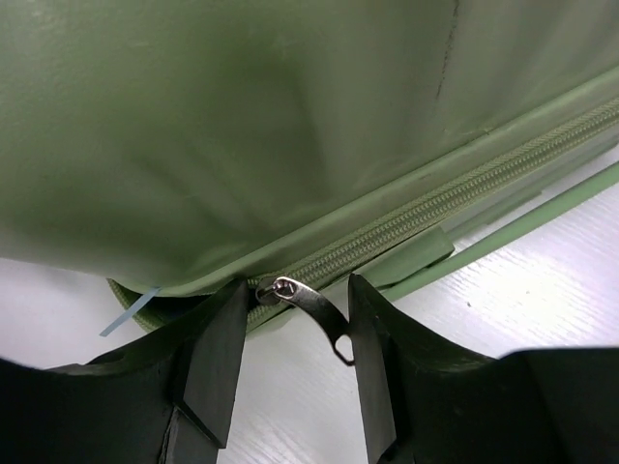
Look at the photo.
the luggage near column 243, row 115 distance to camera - 93 mm
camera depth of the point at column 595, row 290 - 249 mm
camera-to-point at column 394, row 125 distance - 124 mm
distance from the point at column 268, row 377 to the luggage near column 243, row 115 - 212 mm
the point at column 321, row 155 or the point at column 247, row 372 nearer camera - the point at column 321, row 155
